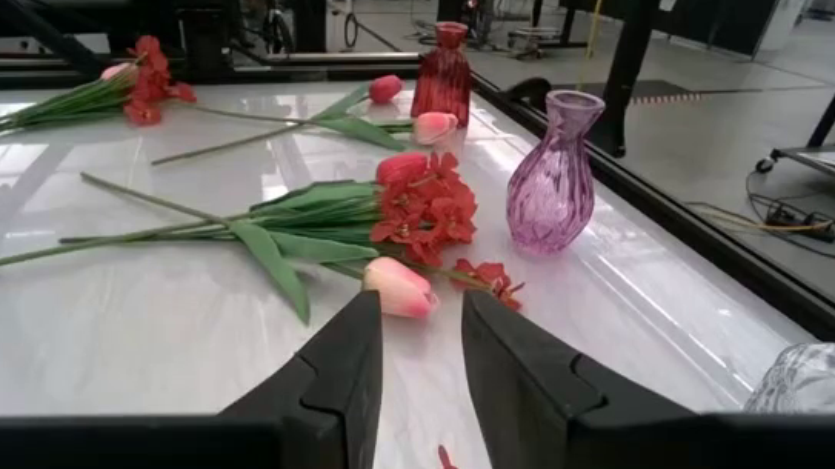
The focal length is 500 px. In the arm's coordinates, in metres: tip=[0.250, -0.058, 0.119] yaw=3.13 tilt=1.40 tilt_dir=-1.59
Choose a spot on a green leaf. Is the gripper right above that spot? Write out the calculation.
Green leaf: at (254, 236)
Where the gripper would land: below the image
Error right in the image ≈ -0.084 m
Error up in the image ≈ 0.193 m
Image right, in the arm's axes = (cos(yaw), sin(yaw)) = (cos(3.13), sin(3.13)) = (-1.000, 0.012)
Image up, in the arm's axes = (-sin(yaw), cos(yaw)) = (-0.012, -1.000)
Move = error right × image right + error up × image up = -0.084 × (-1.000, 0.012) + 0.193 × (-0.012, -1.000) = (0.082, -0.194) m
New position = tip + move = (0.250, -0.058) + (0.082, -0.194) = (0.332, -0.252) m
Distance to move = √(0.082² + (-0.194)²) = 0.211 m
Lined up (within 0.02 m)? 0.211 ≥ 0.02, so no
